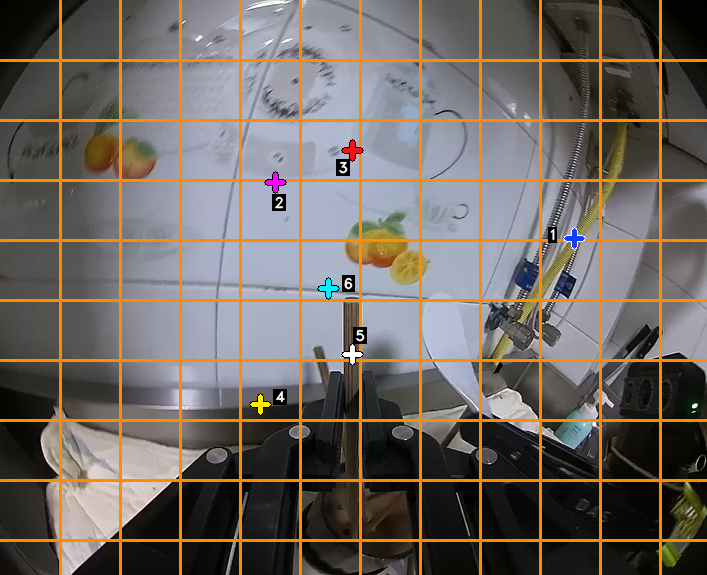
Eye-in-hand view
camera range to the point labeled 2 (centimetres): 17
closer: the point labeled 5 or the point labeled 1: point labeled 5
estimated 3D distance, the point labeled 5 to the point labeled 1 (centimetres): 42
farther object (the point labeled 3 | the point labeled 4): point labeled 4
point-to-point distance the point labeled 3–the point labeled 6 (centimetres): 12
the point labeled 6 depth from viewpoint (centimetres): 24
